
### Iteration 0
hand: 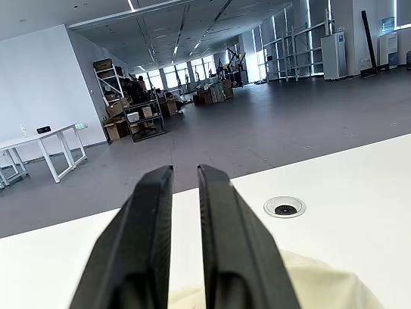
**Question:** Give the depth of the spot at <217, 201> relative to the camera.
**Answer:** 0.068 m

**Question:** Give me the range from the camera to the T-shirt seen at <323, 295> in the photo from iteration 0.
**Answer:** 0.219 m

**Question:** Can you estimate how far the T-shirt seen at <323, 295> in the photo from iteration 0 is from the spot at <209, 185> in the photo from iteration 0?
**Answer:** 0.223 m


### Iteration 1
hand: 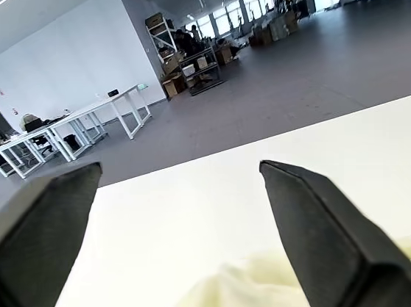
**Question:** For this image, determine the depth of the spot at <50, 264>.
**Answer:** 0.059 m

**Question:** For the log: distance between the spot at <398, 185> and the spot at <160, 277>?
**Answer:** 0.281 m


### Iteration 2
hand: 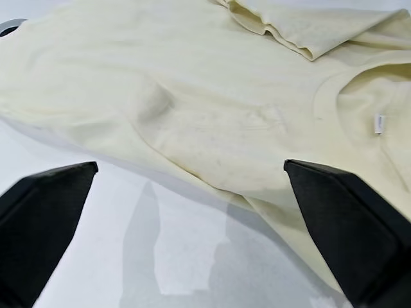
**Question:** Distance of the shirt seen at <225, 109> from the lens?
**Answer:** 0.157 m

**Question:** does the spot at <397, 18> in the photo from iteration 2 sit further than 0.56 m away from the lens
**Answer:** nope

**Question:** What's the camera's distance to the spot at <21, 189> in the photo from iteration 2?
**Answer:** 0.059 m


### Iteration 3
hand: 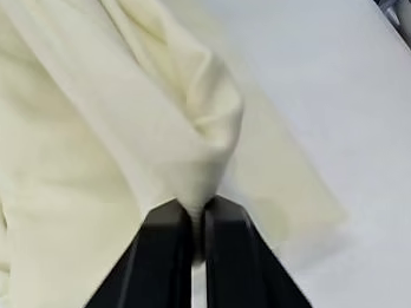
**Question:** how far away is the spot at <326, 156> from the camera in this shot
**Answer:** 0.186 m

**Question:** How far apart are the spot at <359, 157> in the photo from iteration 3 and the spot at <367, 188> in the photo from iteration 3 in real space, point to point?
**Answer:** 0.019 m

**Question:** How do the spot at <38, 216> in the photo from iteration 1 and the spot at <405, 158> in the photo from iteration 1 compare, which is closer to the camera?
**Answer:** the spot at <38, 216> in the photo from iteration 1

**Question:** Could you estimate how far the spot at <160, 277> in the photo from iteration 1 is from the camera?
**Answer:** 0.250 m

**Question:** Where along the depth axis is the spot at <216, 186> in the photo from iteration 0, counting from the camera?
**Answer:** 0.074 m

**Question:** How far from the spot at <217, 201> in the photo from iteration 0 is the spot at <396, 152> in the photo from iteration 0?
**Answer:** 0.588 m

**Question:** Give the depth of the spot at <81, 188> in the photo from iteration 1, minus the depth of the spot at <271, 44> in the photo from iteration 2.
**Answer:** -0.131 m

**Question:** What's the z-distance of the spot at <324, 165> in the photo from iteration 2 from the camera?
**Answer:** 0.082 m

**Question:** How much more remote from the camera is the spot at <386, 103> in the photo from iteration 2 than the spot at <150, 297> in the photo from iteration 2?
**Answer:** 0.025 m

